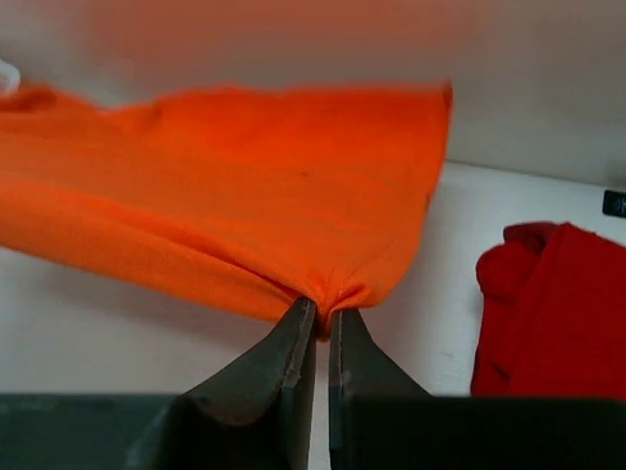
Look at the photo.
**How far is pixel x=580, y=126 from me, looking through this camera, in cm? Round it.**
It's 49 cm away.

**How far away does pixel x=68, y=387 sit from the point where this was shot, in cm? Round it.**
The camera is 59 cm from pixel x=68, y=387.

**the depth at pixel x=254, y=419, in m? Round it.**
It's about 0.06 m away.

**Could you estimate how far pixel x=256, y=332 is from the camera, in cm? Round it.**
The camera is 57 cm from pixel x=256, y=332.

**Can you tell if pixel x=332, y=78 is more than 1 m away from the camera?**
No

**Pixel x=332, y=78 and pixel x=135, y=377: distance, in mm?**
~397 mm

